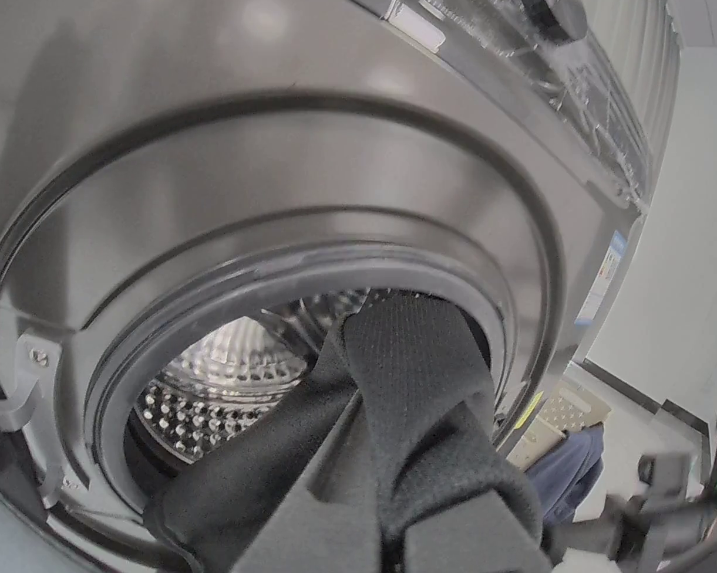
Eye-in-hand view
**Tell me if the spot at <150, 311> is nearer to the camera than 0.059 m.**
No.

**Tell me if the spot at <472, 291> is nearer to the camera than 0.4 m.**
Yes.

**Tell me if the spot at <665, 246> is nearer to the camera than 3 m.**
Yes.

